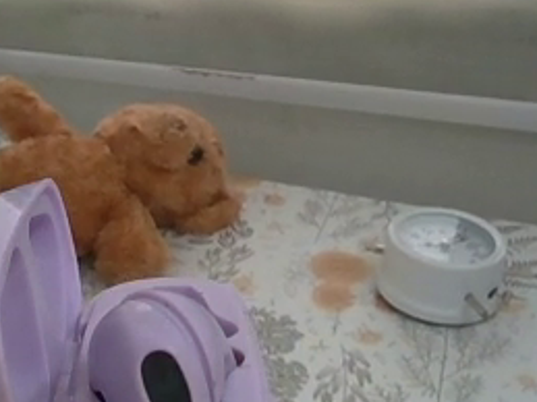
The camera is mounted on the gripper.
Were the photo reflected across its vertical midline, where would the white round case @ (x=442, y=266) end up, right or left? left
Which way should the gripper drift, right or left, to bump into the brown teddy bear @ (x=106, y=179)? left
